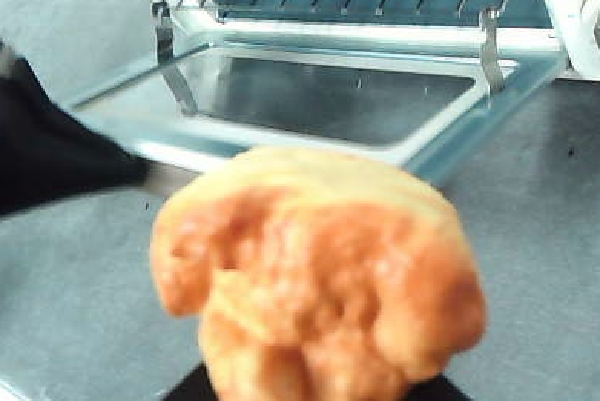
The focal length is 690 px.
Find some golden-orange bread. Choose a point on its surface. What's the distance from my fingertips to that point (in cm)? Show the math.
Where the fingertips would meet: at (315, 350), depth ≈ 12.3 cm
Golden-orange bread: at (323, 263), depth ≈ 8.5 cm
Forward = object depth − fingertip depth = 8.5 − 12.3 = -3.8 cm
Right of the fingertips ≈ 0.1 cm
Down from the fingertips ≈ -2.0 cm
Total distance = √(forward² + right² + down²) = √((-3.8)² + 0.1² + (-2.0)²) = 4.3 cm
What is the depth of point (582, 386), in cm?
31.7
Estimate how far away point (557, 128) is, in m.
0.390
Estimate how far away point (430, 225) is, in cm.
8.9
